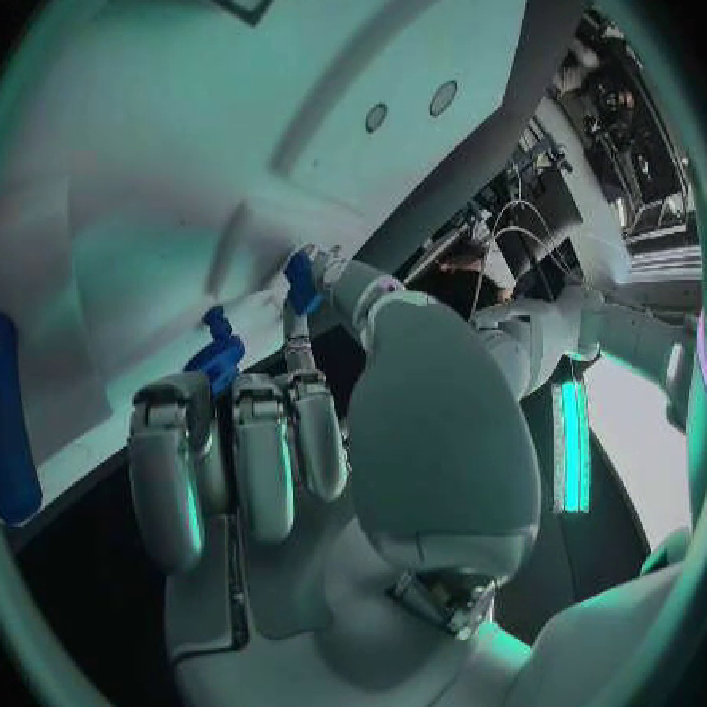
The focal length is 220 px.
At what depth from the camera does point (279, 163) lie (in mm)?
69

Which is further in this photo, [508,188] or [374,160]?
[508,188]

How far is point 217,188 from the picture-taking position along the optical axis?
59mm

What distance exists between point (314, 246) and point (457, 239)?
61.18 inches

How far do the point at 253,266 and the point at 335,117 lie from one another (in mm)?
74

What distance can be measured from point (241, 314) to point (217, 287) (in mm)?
56

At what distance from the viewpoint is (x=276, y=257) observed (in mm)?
118

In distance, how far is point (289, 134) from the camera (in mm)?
61

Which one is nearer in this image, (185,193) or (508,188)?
(185,193)

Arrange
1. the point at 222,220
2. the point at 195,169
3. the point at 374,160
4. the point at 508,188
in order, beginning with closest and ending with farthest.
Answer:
the point at 195,169
the point at 222,220
the point at 374,160
the point at 508,188

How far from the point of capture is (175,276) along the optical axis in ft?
0.24

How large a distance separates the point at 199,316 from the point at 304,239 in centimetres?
7.6

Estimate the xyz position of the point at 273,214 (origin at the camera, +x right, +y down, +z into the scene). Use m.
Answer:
(-0.038, -0.053, 0.090)

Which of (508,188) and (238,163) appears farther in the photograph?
(508,188)

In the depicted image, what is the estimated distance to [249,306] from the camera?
0.15 m

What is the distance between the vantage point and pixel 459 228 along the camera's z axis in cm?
130.2

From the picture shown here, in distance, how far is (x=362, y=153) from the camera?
0.09 m

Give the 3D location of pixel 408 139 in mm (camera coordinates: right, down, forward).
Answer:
(34, -104, 104)

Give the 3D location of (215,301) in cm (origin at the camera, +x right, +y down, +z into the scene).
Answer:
(-8.4, -2.6, 11.4)

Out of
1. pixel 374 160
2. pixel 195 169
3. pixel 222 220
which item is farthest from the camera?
pixel 374 160

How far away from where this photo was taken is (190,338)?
11.8 centimetres

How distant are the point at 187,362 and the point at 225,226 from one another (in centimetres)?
10.6
